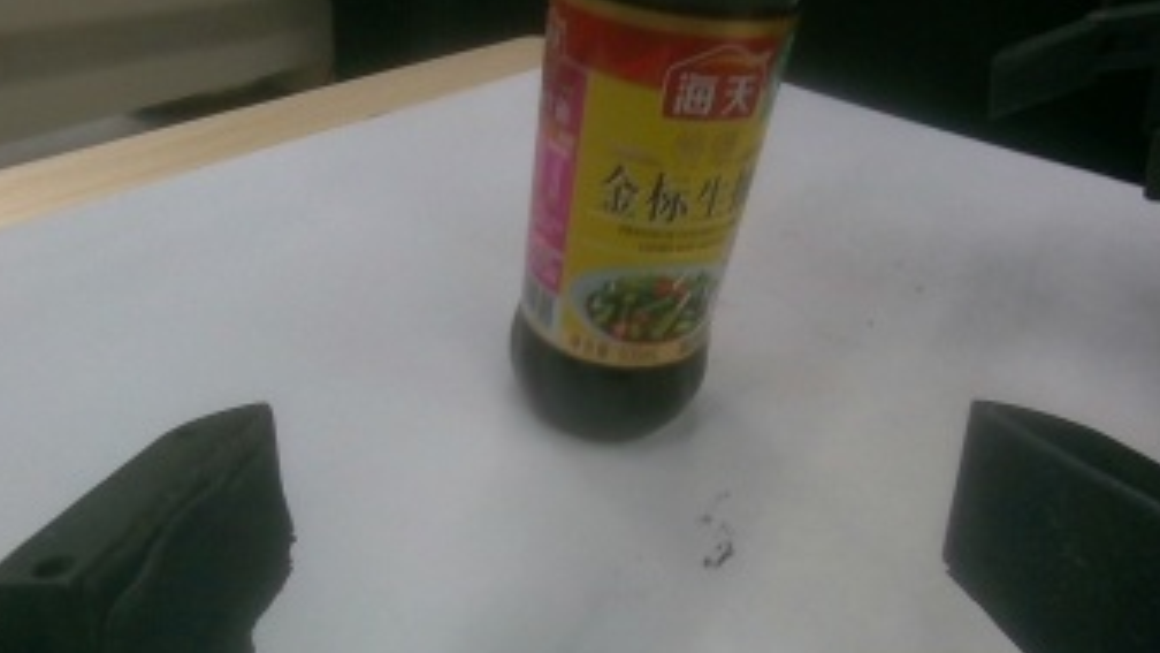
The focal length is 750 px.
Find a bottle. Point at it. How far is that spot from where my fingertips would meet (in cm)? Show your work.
Where the fingertips would meet: at (610, 430), depth ≈ 11.2 cm
Bottle: at (647, 198), depth ≈ 18.6 cm
Ahead = object depth - fingertip depth = 18.6 - 11.2 = 7.4 cm
Right of the fingertips ≈ 1.6 cm
Down from the fingertips ≈ -5.3 cm
Distance = √(ahead² + right² + down²) = √(7.4² + 1.6² + (-5.3)²) = 9.2 cm
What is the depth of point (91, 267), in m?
0.290
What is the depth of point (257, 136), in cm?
44.2
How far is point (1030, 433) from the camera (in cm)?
8.0
